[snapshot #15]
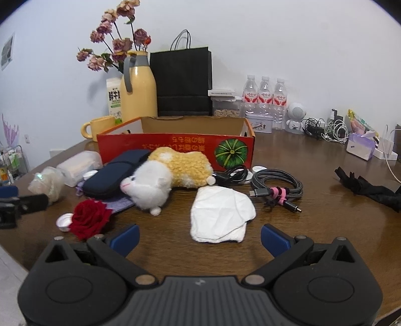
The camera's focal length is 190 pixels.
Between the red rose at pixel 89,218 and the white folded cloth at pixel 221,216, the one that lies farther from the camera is the white folded cloth.
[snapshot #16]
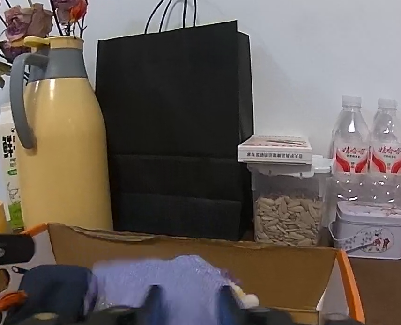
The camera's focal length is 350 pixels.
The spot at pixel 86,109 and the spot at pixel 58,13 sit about 0.181 m from each other.
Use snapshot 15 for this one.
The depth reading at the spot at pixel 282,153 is 0.460 m.
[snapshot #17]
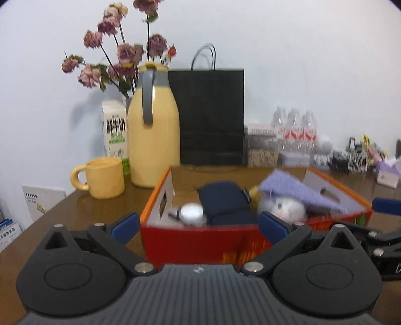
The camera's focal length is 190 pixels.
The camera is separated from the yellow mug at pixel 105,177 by 0.377 m.
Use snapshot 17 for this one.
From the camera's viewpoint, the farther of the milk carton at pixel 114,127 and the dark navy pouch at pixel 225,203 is the milk carton.
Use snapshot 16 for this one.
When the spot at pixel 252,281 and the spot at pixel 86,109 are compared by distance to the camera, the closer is the spot at pixel 252,281.
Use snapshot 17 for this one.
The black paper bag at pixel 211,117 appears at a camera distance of 0.554 m.
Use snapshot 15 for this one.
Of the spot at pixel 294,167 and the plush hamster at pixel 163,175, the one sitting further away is the spot at pixel 294,167.
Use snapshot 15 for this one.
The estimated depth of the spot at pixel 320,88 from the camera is 0.631 m.
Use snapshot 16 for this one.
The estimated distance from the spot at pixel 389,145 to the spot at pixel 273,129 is 0.199 m.
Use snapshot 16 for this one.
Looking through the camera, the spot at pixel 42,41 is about 0.418 m away.
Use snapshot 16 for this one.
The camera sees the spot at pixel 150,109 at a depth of 0.541 m.
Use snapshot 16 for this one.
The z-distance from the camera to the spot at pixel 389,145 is 0.485 m.
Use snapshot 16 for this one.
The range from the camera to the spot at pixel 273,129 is 0.591 m.
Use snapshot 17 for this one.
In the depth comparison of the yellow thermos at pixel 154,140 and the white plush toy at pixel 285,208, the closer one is the white plush toy.
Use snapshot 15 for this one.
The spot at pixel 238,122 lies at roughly 0.510 m from the camera.
